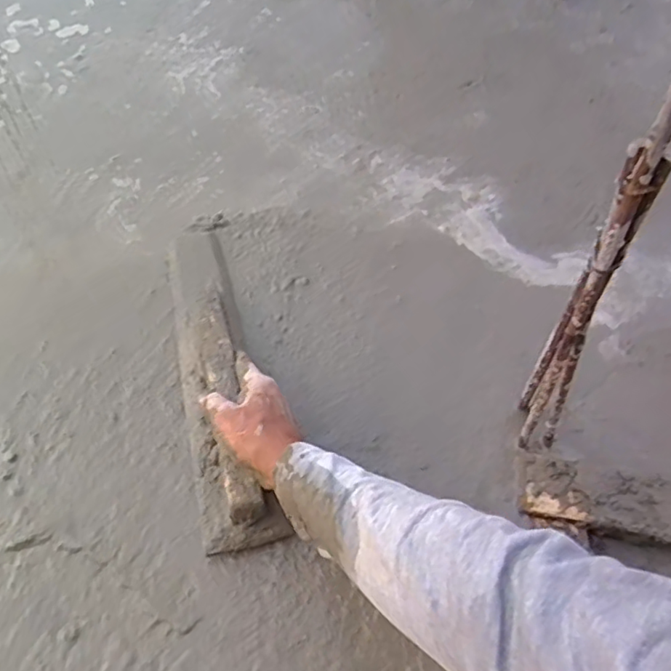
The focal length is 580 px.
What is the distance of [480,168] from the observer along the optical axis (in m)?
0.867

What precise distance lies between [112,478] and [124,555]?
0.255ft

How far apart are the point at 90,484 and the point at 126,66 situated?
2.350 ft

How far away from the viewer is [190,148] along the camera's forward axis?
2.788 feet

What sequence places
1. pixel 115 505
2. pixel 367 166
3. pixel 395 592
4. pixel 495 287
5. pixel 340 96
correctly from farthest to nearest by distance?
pixel 340 96
pixel 367 166
pixel 495 287
pixel 115 505
pixel 395 592

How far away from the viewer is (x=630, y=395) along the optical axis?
64.3 centimetres

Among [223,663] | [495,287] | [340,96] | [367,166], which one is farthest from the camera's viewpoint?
[340,96]

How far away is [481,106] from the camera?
957 mm

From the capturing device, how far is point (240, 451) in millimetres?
480

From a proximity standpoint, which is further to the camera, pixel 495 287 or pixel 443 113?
pixel 443 113

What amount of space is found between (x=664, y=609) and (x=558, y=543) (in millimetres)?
78

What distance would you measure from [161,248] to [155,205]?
3.30 inches

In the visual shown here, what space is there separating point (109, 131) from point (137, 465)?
53.7 cm

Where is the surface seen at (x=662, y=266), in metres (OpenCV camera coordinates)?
(0.414, -0.087, 0.736)

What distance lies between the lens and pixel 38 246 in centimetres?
73.8

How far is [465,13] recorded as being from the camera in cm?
111.2

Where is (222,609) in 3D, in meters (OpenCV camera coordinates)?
(-0.099, 0.238, 0.507)

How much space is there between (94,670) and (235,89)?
31.99 inches

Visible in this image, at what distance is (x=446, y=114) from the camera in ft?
2.941

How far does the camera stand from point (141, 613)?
0.501 meters

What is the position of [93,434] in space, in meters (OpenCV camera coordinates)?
(-0.249, 0.102, 0.597)

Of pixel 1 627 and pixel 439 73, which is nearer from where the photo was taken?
pixel 1 627

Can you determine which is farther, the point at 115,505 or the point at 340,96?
the point at 340,96
